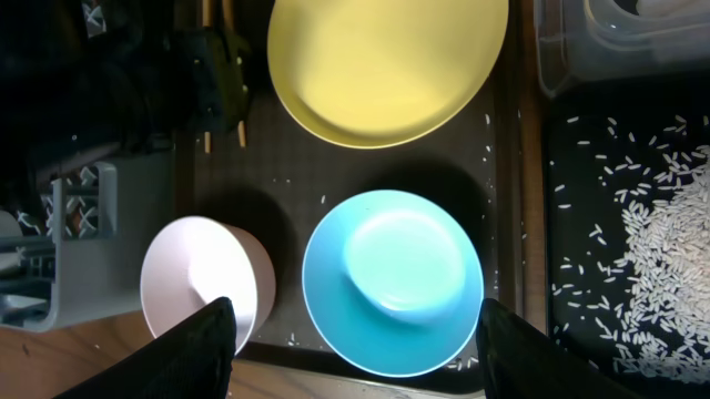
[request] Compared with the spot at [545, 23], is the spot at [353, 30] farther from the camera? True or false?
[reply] true
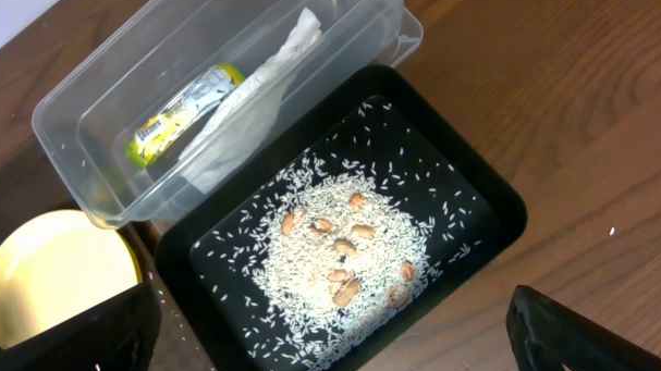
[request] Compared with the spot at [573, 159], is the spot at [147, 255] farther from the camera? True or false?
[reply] true
